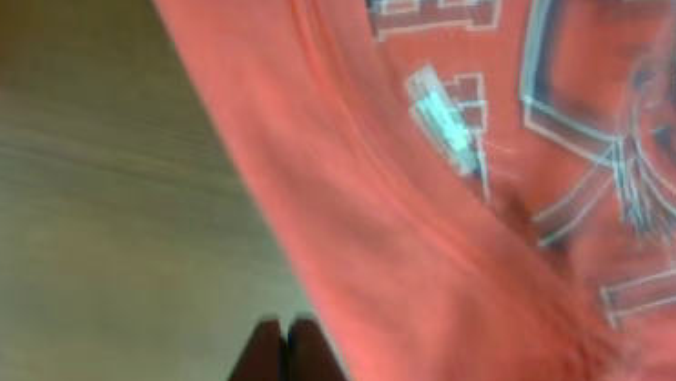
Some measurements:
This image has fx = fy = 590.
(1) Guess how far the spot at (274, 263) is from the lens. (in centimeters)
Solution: It's 21 cm away.
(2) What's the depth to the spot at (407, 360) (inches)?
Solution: The camera is 9 in from the spot at (407, 360).
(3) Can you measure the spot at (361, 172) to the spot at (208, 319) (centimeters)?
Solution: approx 8 cm
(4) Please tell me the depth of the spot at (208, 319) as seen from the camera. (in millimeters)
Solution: The spot at (208, 319) sits about 210 mm away.
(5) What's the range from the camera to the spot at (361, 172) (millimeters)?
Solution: About 198 mm.
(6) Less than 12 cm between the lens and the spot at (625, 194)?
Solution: No.
